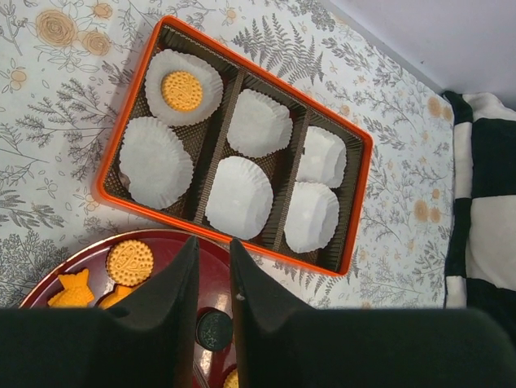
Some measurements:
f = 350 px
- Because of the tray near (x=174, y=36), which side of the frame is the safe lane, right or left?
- right
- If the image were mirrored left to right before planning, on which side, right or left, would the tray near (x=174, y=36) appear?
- right
